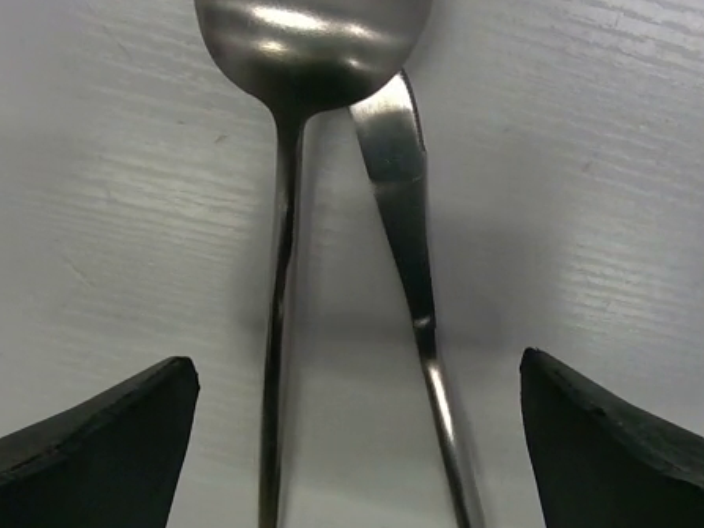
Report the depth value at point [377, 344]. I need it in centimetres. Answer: 16.8 cm
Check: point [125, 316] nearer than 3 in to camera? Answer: no
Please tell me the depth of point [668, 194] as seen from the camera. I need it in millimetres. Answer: 145 mm
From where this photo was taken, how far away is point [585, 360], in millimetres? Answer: 163 mm
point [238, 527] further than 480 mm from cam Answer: no
